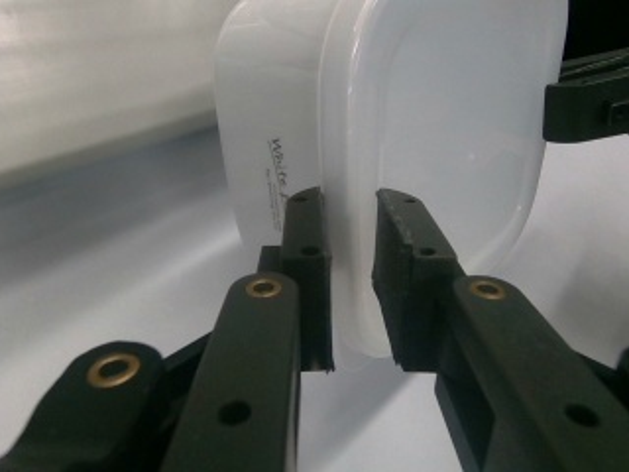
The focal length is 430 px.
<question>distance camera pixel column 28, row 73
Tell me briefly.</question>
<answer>0.198 m from the camera.</answer>
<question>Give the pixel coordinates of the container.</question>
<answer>column 437, row 148</answer>
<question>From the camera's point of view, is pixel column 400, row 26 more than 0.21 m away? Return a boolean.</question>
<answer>false</answer>
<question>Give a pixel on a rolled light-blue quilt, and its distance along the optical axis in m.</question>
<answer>I can't tell, because I don't see any rolled light-blue quilt.</answer>
